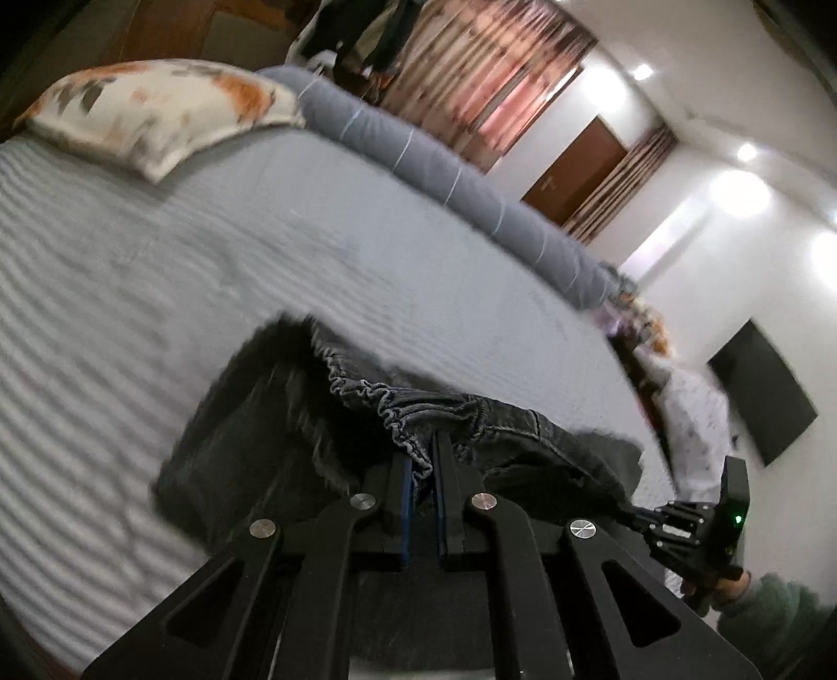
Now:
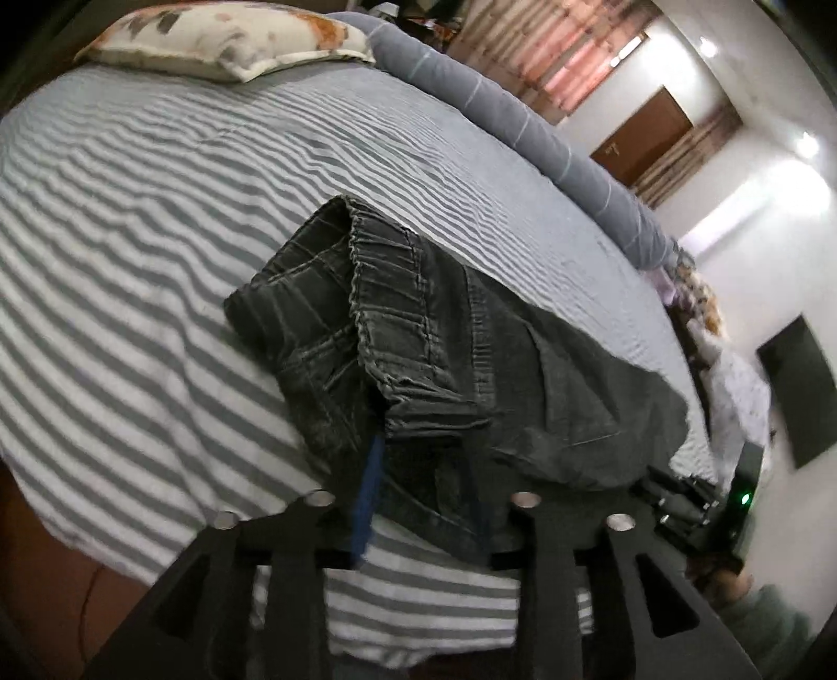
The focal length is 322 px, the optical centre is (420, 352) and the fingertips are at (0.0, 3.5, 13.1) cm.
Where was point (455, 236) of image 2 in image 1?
[374, 345]
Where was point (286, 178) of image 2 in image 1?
[196, 311]
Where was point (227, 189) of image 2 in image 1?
[135, 337]
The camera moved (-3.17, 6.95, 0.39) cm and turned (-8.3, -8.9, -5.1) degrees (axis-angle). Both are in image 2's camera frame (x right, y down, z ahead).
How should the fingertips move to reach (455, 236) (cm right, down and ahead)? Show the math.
Match in image 1: (374, 345)
Lens distortion: too large to triangulate
Estimated depth: about 32.4 cm
Right of the camera: about 3.7 cm
Down from the camera: about -12.4 cm
Offset = (right, down, depth) - fingertips = (3.7, -12.4, 32.4) - (0.0, 3.5, 13.1) = (3.7, -15.9, 19.3) cm
If I closed now, would that point be between the fingertips? no
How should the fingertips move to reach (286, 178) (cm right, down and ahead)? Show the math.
Match in image 1: (196, 311)
Lens distortion: too large to triangulate
Estimated depth: about 23.6 cm
Right of the camera: about -11.8 cm
Down from the camera: about -15.4 cm
Offset = (right, down, depth) - fingertips = (-11.8, -15.4, 23.6) - (0.0, 3.5, 13.1) = (-11.8, -18.9, 10.5) cm
If I closed now, would that point be between the fingertips? no
